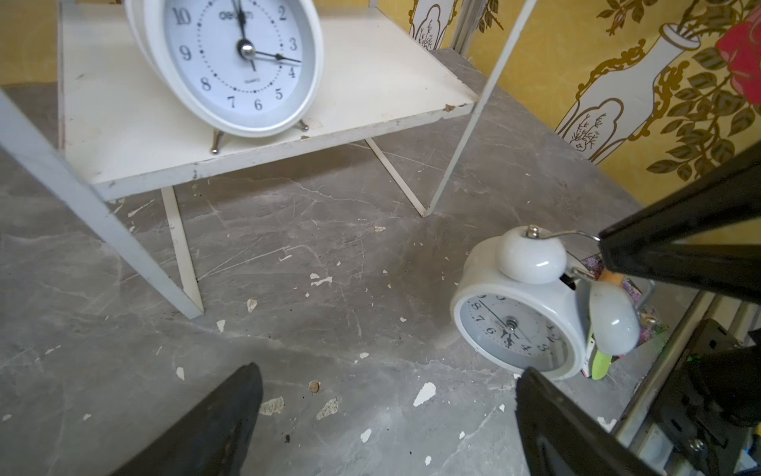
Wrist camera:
> left shift needed to align gripper with the clock seen at <503, 333>?
no
> What's the distance to the clock seen at <503, 333> from the camera position? Reply in plain English.
It's roughly 18.9 cm from the lens.
